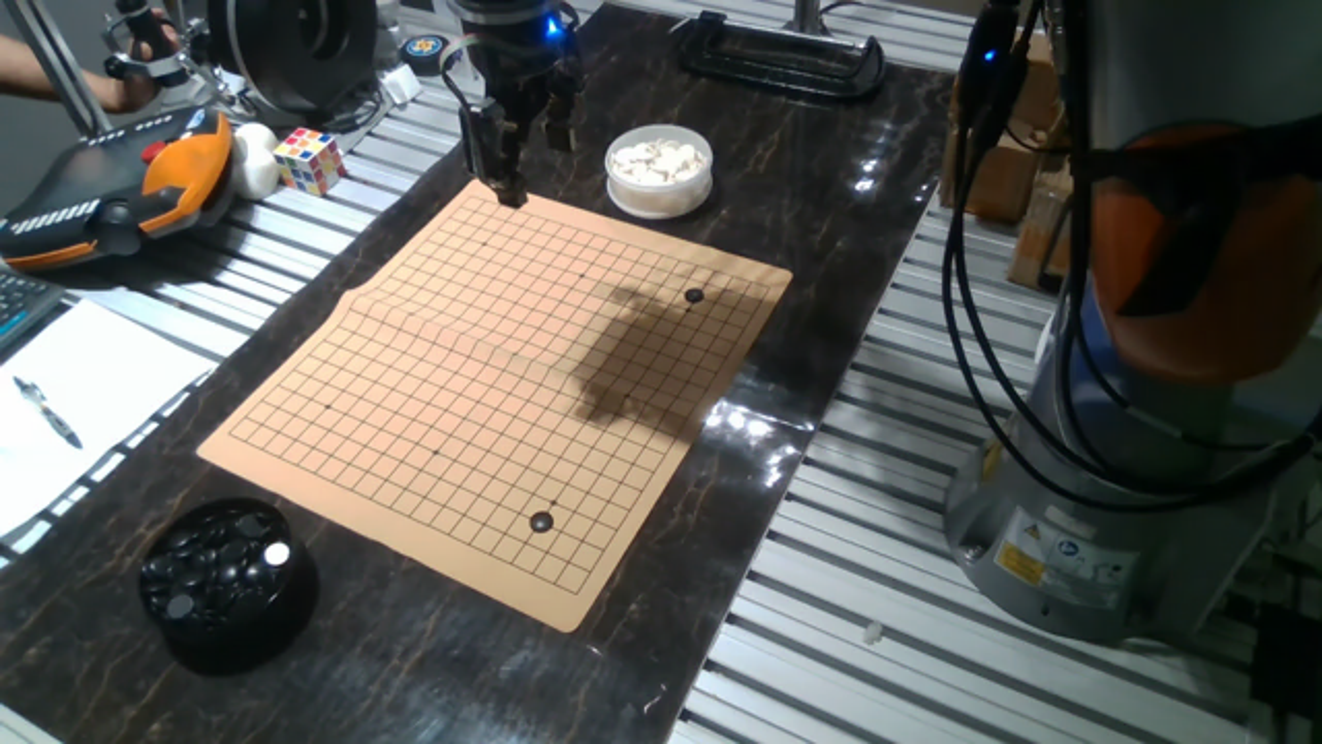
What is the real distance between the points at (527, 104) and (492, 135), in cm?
4.3
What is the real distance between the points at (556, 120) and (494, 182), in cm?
9.7
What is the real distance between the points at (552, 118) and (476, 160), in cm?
11.2
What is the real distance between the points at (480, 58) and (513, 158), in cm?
8.2
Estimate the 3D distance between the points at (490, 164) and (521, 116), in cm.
4.7
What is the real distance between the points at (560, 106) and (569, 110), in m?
0.008
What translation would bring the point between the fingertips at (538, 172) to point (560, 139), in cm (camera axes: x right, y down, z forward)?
1.8, -3.4, 1.8
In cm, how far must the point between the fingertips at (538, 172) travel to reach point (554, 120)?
4.9
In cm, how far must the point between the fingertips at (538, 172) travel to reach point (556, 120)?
5.0
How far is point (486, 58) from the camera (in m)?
0.720
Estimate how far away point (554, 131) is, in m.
0.852
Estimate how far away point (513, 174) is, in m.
0.782
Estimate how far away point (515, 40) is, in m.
0.705
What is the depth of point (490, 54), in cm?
71.6
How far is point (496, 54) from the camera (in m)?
0.714
